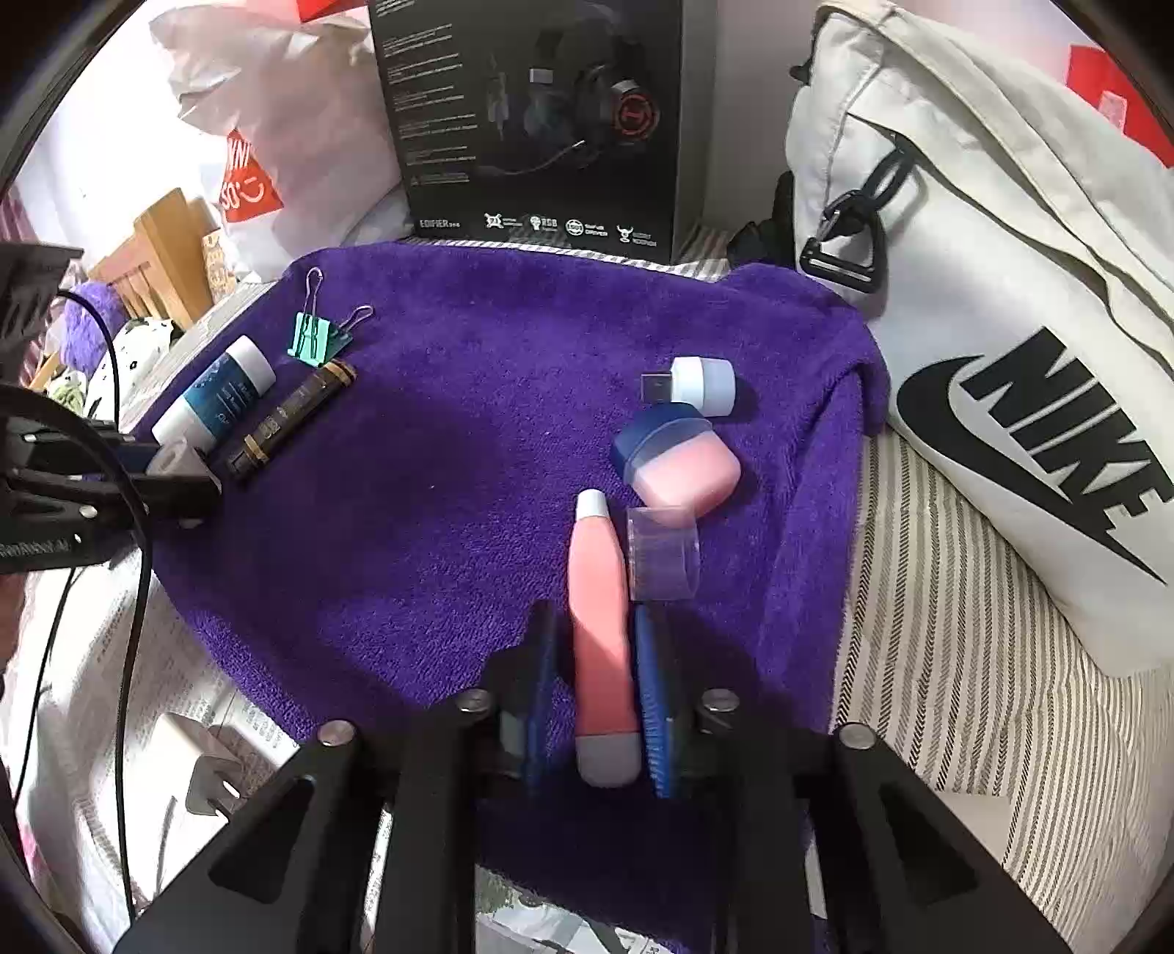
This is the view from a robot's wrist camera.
What's the minimum gripper opening that fits around the pink tube @ (602,624)?
=> about 1.4 centimetres
Not the pixel distance, the real one: how far is the pink-and-blue case @ (683,463) from the small white USB plug @ (701,386)?
=> about 3.6 centimetres
how far away is the pink-and-blue case @ (683,463) from the camera in this shot
=> about 13.9 centimetres
